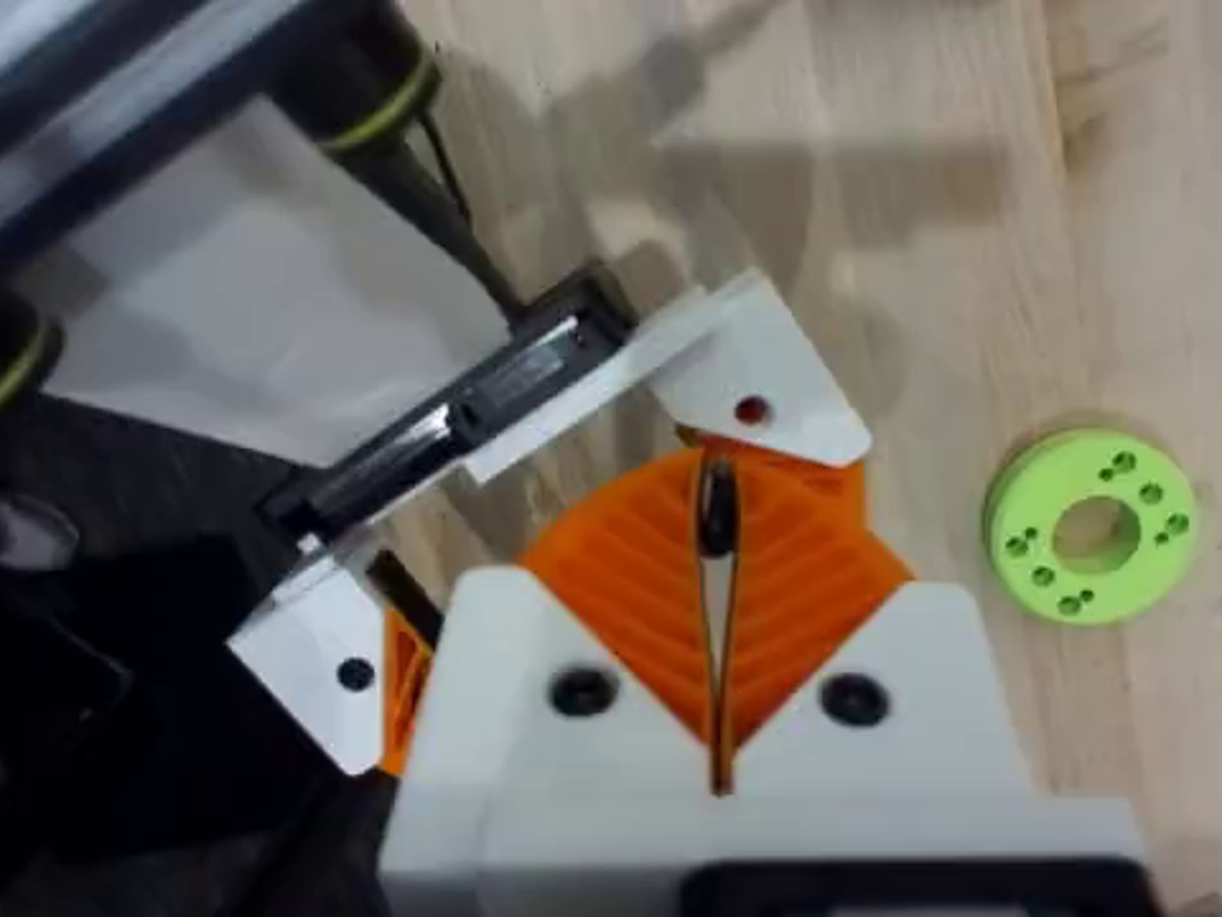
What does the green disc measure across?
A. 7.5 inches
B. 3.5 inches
B
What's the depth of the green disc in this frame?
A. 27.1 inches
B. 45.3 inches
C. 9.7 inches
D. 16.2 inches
D
